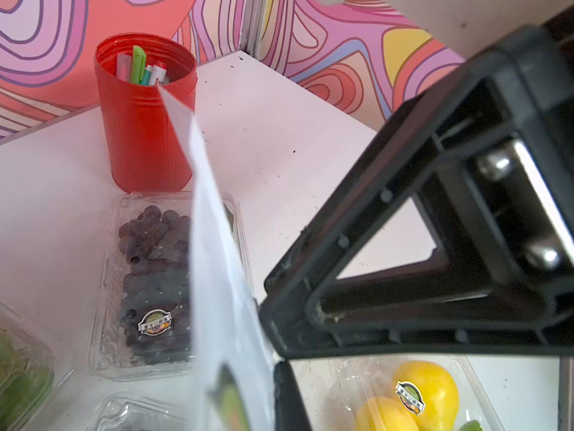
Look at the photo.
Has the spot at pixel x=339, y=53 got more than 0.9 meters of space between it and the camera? no
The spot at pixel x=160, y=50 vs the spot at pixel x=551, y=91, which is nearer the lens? the spot at pixel x=551, y=91
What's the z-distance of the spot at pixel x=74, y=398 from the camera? 0.285 meters
